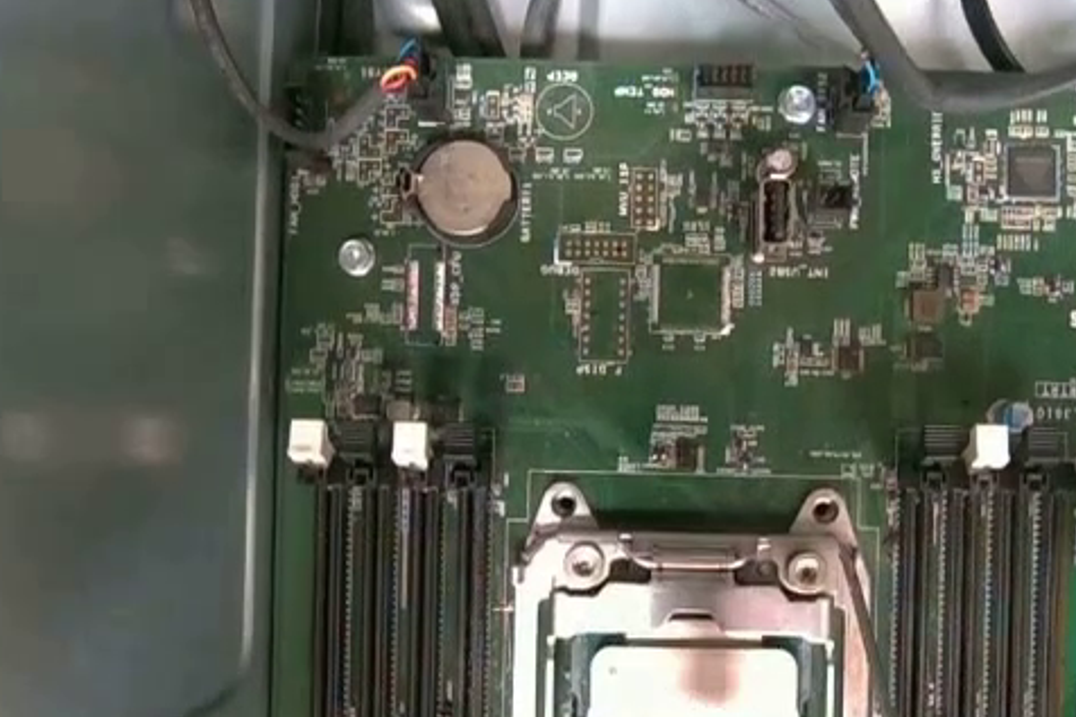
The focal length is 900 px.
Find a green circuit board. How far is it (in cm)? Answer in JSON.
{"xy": [1063, 265], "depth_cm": 19.4}
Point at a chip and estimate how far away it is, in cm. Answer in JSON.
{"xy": [1031, 163], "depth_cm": 19.4}
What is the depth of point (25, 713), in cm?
12.0
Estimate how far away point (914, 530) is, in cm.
19.1
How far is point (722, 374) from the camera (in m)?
0.194
